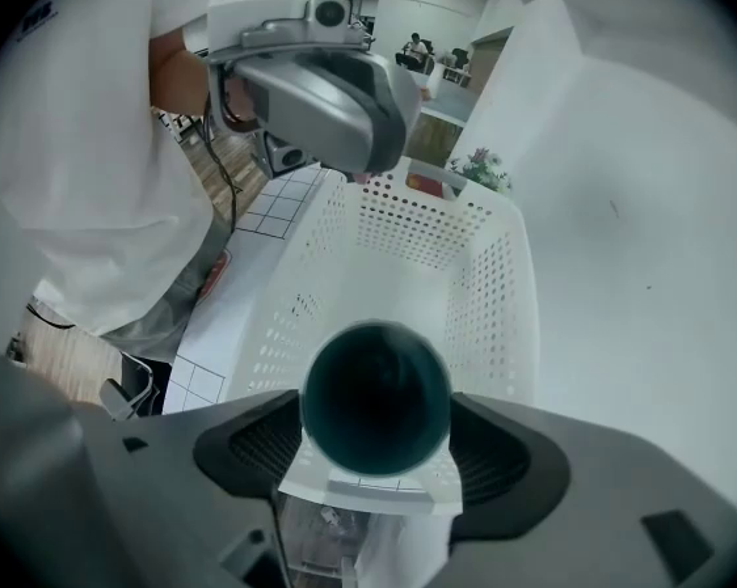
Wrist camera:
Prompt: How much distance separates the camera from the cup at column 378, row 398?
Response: 120 mm

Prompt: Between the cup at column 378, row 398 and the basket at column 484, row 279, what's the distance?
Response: 254 mm

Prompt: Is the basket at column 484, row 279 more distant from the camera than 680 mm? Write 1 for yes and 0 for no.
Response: 0

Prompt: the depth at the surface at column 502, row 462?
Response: 44 mm

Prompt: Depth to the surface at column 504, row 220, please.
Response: 247 mm

